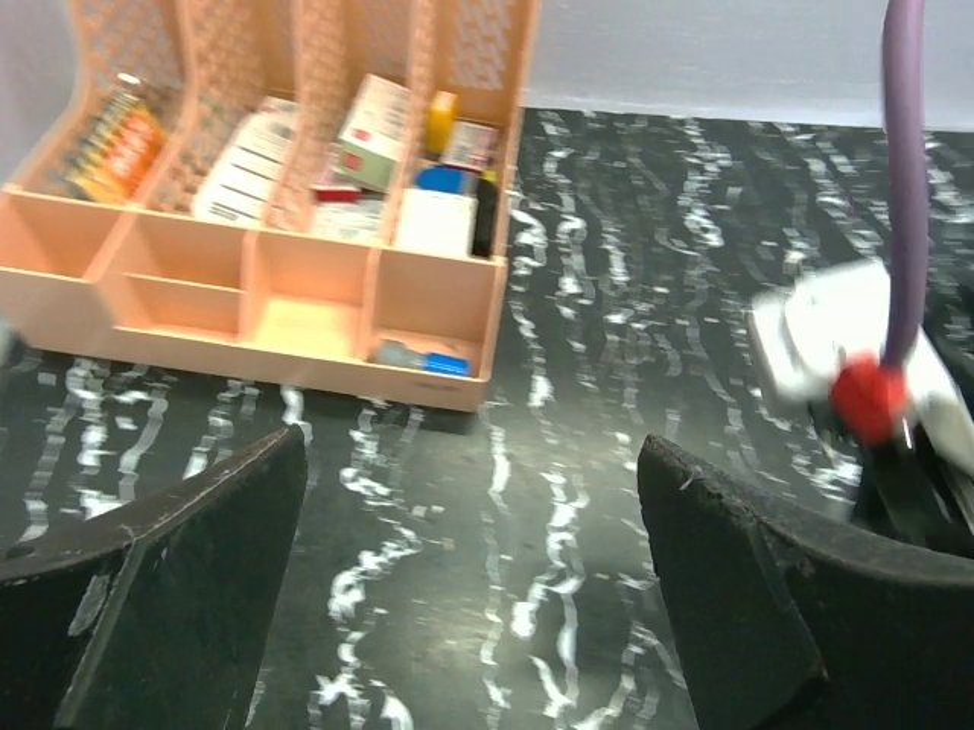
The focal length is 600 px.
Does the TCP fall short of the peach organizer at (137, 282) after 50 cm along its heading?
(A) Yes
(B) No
(B)
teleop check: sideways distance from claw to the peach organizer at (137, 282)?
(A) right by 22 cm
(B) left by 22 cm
(B)
